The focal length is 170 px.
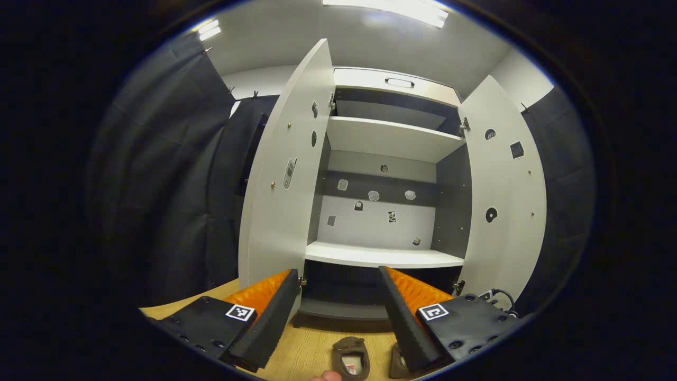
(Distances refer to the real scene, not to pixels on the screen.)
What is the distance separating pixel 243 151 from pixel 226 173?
21.1 cm

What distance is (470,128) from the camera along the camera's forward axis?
41.8 cm

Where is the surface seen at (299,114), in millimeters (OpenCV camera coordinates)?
(-66, -151, 260)

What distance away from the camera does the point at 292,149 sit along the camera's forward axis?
26.0cm

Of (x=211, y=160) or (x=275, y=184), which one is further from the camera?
(x=211, y=160)

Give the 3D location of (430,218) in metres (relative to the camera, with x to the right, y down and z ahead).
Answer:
(0.421, 0.139, 0.682)

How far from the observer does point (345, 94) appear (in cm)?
61.1

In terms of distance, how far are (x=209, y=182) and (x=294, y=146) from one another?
915mm

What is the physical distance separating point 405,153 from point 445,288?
648 millimetres

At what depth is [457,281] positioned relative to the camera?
14.12 inches

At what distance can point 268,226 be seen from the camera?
199 millimetres

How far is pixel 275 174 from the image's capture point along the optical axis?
209mm

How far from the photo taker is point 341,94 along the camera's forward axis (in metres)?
0.611

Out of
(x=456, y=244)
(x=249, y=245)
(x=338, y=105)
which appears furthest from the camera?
(x=338, y=105)

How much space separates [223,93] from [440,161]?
1.406m

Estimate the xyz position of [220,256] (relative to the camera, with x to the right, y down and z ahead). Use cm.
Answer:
(-77.6, 49.1, 84.3)

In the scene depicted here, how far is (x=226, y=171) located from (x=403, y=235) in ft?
3.617

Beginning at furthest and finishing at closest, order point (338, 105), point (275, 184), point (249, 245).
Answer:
1. point (338, 105)
2. point (275, 184)
3. point (249, 245)

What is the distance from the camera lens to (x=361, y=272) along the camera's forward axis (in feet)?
2.206

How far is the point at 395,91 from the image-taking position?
0.544 m

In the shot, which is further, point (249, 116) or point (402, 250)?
point (249, 116)

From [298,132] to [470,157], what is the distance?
54.5 cm
